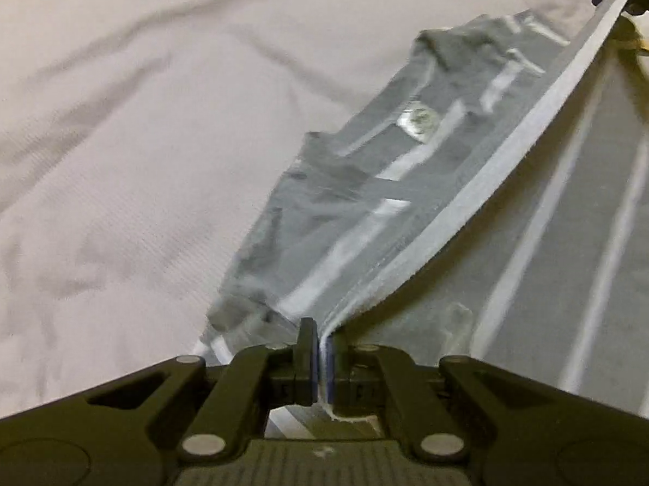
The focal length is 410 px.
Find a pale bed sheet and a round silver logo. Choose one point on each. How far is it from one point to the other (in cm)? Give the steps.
Pale bed sheet: at (113, 100), depth: about 29.6 cm
Round silver logo: at (418, 121), depth: about 30.1 cm
Gap in the image plane: about 25.1 cm
Depth gap = 30.1 - 29.6 = 0.5 cm
Distance = sqrt(gap in the image plane^2 + depth gap^2) = sqrt(25.1^2 + 0.5^2) = 25.1 cm
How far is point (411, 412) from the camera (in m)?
0.070
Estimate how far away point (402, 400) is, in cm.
7.5
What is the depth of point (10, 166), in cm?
26.0
